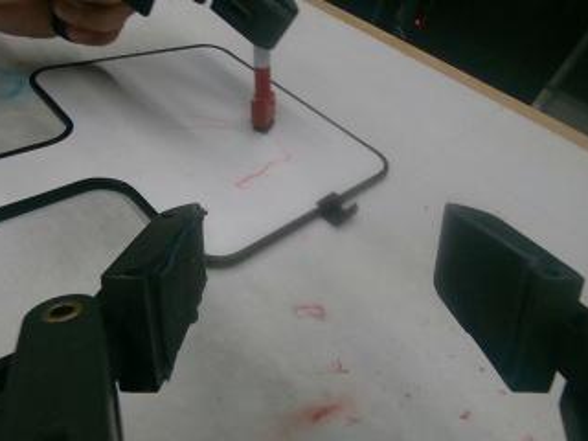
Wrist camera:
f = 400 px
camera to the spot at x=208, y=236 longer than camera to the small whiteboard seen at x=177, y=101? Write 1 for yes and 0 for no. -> 0
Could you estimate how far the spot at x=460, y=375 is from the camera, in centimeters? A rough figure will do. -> Looks like 17 cm.
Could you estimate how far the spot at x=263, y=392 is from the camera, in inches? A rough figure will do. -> Estimated at 6 in.
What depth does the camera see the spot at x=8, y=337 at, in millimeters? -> Maybe 143 mm.
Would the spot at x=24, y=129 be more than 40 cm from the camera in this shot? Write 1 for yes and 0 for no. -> 0
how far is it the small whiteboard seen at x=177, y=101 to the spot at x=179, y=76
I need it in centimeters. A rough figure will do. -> About 4 cm apart.
